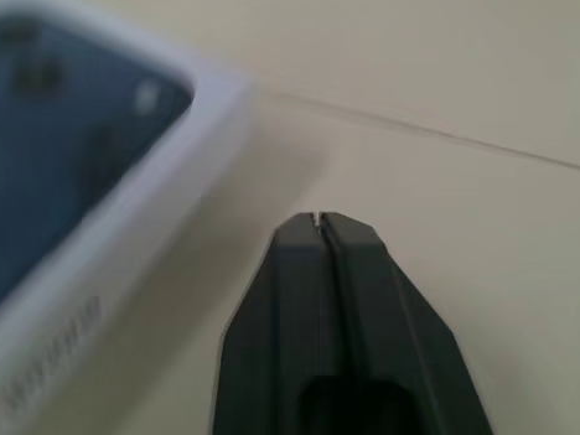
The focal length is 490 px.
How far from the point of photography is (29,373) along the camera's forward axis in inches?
3.60

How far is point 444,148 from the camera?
0.17m

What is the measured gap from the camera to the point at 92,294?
0.10 meters

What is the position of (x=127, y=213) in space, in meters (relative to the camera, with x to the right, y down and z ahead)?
(-0.032, -0.001, 0.096)

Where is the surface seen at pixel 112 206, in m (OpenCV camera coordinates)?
(-0.036, -0.002, 0.097)

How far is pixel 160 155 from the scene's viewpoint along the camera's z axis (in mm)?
107

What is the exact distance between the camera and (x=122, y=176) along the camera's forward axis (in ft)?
0.33

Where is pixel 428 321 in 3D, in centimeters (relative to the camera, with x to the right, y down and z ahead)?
(1.9, 1.4, 6.7)

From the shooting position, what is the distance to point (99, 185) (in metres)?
0.10

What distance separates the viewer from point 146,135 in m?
0.11

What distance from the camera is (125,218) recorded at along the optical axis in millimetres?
96

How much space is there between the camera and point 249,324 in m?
0.07
